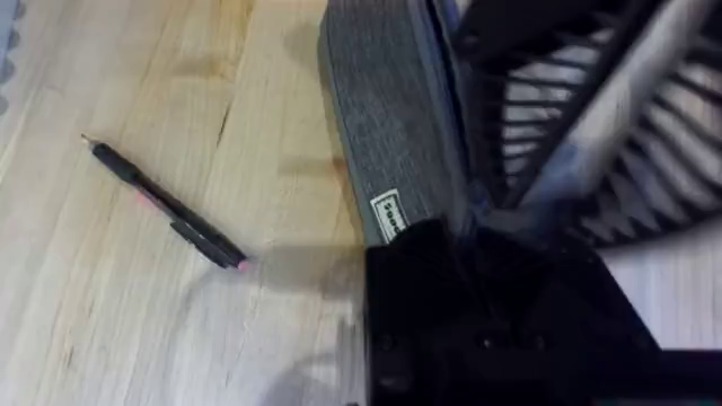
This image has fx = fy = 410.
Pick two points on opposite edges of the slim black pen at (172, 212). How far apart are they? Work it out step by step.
Real size: about 14.3 cm
Endpoints: (85, 144), (244, 269)
Apparent size = sqrt((244 - 85)^2 + (269 - 144)^2) = 202 px
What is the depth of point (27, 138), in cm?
28.5
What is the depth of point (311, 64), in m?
0.299
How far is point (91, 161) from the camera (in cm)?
28.1
